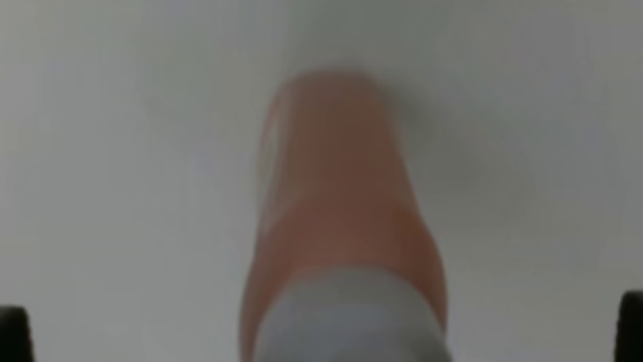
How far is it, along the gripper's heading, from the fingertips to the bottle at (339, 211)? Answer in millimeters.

The bottle at (339, 211) is 11 mm ahead.

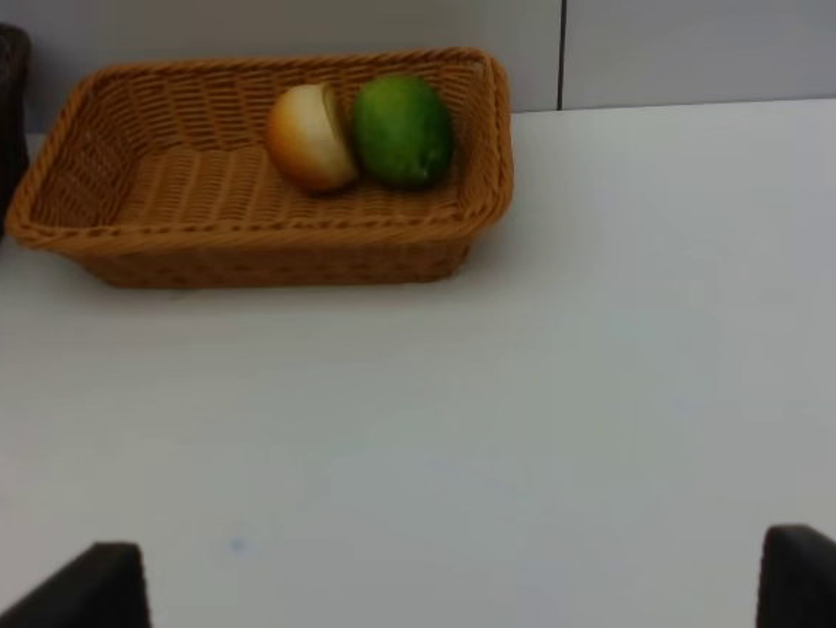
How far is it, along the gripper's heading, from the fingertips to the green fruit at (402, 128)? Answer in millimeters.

The green fruit at (402, 128) is 435 mm ahead.

